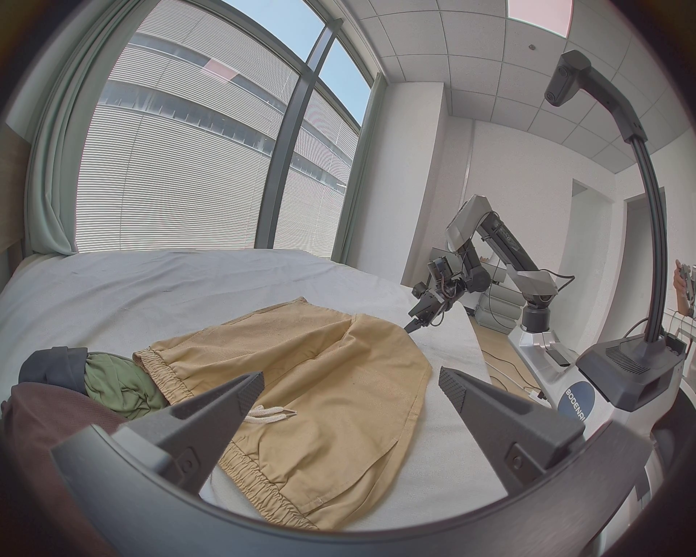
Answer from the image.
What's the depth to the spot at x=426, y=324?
0.47 m.

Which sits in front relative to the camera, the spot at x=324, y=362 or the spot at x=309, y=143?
The spot at x=324, y=362.

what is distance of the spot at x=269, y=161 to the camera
1.31 m.

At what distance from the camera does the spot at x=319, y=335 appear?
0.36 m.

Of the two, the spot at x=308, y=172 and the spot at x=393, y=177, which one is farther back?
The spot at x=393, y=177.

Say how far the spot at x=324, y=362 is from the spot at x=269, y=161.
1.61 m.

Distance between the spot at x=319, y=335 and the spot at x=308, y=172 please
1.73 m.

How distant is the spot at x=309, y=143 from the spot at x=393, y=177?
1.04 m.

